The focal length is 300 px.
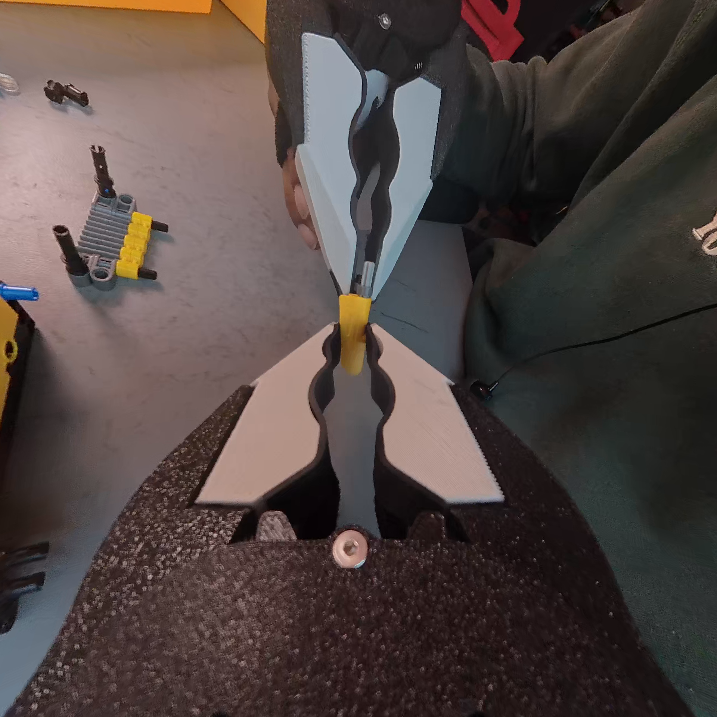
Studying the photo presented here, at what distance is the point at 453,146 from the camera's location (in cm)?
26.1

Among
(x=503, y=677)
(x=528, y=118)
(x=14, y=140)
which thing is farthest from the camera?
(x=528, y=118)

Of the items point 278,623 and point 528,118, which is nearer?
point 278,623

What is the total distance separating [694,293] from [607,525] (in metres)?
0.13

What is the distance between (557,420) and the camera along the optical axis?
18.1 cm

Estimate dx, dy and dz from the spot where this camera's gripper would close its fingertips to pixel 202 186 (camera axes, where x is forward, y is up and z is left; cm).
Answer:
(3.8, 9.4, 9.9)

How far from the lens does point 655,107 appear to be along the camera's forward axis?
0.664ft

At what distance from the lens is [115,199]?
0.15 m

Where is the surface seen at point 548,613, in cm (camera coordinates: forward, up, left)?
(4.5, -3.8, -2.8)

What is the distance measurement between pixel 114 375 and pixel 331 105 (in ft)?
0.48

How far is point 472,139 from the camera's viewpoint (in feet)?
0.87

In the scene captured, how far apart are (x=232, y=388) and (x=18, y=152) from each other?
15.5 cm

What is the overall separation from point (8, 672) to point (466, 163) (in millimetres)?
391

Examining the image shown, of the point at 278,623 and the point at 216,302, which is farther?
the point at 216,302

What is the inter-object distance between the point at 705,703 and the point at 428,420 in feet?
0.56

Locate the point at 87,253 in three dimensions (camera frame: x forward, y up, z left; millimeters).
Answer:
(137, 48, 124)

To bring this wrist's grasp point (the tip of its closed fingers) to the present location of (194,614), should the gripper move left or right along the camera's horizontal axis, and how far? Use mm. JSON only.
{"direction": "left", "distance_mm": 24}

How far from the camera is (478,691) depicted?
0.04 metres

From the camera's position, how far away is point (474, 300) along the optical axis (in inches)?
10.51

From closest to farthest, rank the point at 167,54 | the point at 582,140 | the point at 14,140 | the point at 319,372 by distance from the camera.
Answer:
the point at 319,372 < the point at 14,140 < the point at 167,54 < the point at 582,140

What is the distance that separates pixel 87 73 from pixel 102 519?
254mm

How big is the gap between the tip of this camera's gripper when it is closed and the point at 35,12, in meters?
0.28

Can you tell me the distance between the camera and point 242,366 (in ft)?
0.51

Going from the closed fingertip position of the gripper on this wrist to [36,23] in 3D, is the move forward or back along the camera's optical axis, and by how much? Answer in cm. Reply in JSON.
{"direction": "forward", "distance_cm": 2.7}

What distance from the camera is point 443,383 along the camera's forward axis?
0.10 metres

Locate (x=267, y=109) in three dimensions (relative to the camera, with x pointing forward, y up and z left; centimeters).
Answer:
(25.2, 20.8, 7.6)

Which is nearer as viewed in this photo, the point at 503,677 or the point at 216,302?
the point at 503,677
